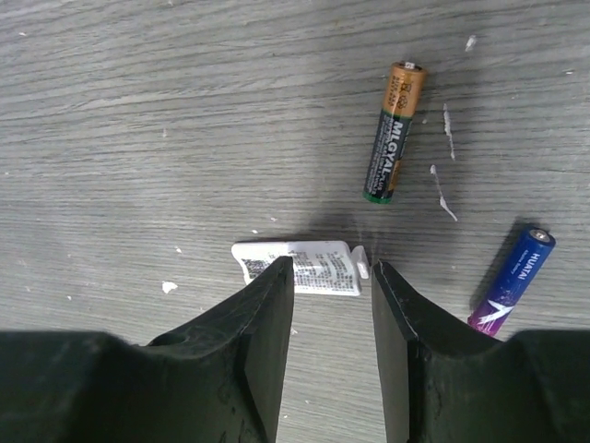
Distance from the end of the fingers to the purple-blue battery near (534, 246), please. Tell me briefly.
It's 69 mm.

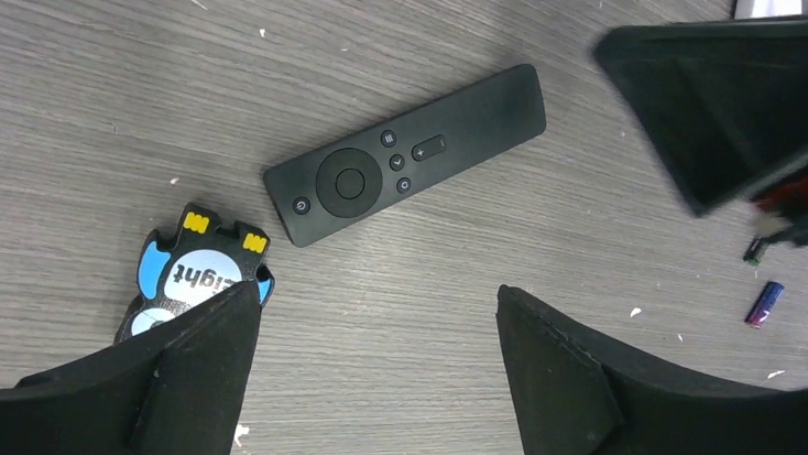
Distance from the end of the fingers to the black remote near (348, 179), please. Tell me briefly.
It's 81 mm.

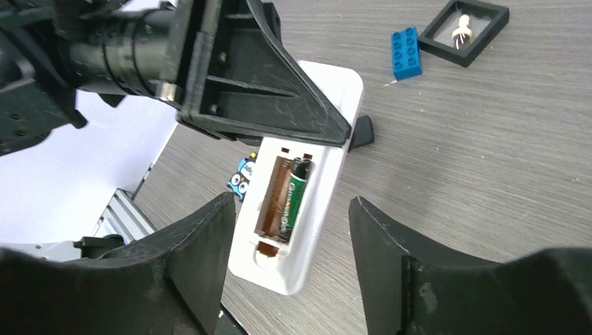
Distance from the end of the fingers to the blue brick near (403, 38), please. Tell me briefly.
It's 330 mm.

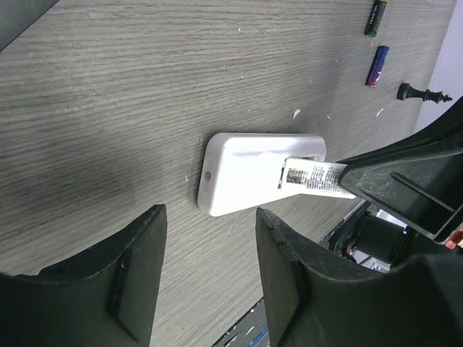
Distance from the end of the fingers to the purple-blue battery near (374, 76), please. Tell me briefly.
It's 279 mm.

